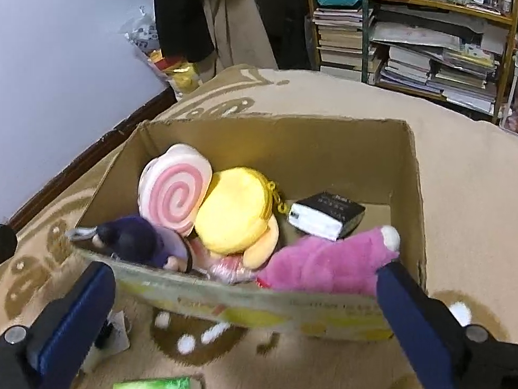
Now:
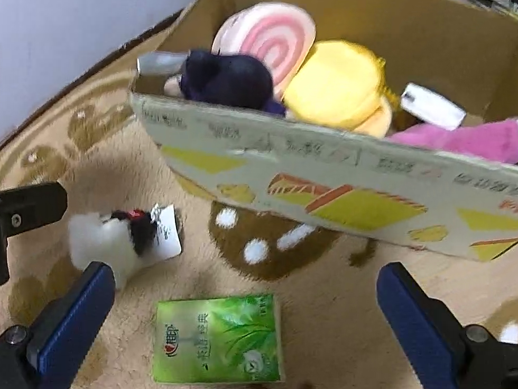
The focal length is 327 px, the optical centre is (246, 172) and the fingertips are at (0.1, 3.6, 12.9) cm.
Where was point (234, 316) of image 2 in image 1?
out of view
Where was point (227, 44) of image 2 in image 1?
[142, 192]
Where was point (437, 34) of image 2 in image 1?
[324, 148]
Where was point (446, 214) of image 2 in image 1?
[312, 319]
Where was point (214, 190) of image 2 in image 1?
[149, 301]
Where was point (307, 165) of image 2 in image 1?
[189, 293]
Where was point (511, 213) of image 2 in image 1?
[363, 317]
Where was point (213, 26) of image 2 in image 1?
[138, 169]
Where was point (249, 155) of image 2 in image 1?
[154, 286]
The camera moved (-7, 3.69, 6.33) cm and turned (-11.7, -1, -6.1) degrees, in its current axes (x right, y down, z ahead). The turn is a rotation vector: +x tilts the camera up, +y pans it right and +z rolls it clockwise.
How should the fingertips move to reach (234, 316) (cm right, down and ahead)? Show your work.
In image 1: out of view, so can't triangulate
Depth by eye ≈ 17.2 cm
Right of the camera ≈ -0.7 cm
Down from the camera ≈ 8.1 cm
From the fingertips = (right, down, depth) - fingertips = (-0.7, 8.1, 17.2) - (0.1, 3.6, 12.9) = (-0.8, 4.5, 4.3) cm
Between the fingers? no
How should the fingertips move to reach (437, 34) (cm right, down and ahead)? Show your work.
In image 1: (324, 148)
Lens distortion: too large to triangulate
Depth by eye ≈ 20.1 cm
Right of the camera ≈ 14.6 cm
Down from the camera ≈ -10.5 cm
From the fingertips = (right, down, depth) - fingertips = (14.6, -10.5, 20.1) - (0.1, 3.6, 12.9) = (14.5, -14.1, 7.2) cm
Between the fingers? no
